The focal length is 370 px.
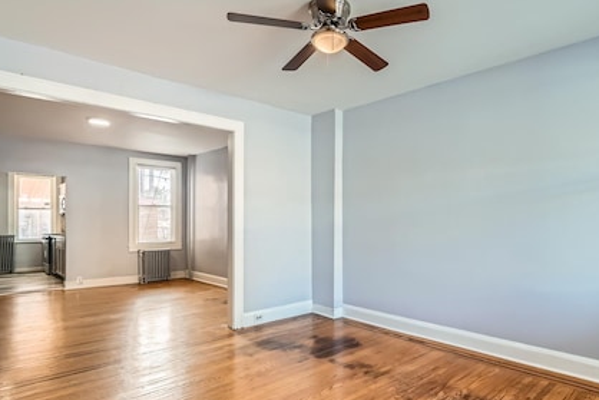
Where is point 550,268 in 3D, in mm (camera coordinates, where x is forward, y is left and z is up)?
(2749, -2036, -557)

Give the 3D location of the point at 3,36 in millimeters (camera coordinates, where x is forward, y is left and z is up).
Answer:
(3109, 2177, 1213)

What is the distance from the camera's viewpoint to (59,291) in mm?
6623

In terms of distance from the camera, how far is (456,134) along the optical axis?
11.4 feet

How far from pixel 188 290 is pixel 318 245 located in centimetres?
299

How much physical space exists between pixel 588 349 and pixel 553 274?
0.58 m

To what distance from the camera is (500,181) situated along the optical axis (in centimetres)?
310

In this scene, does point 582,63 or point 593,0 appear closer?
point 593,0

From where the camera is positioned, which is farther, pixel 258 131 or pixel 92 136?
pixel 92 136

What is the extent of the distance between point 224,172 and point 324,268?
328 cm

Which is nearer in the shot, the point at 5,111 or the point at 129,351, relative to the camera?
the point at 129,351

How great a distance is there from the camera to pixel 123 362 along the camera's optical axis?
3.35 metres

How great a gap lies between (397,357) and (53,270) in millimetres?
8339

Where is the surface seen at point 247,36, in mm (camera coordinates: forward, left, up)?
(2857, 366, 1206)

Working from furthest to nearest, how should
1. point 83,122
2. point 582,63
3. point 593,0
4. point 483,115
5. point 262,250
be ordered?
1. point 83,122
2. point 262,250
3. point 483,115
4. point 582,63
5. point 593,0

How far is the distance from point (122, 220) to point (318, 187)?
4498mm

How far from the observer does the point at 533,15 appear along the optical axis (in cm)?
236

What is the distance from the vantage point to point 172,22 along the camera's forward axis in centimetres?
275

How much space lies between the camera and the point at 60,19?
9.17 feet

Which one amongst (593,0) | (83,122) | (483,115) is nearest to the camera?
(593,0)

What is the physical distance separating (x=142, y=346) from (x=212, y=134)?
3172mm

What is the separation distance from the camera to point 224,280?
23.1 feet

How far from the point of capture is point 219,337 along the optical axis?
389cm
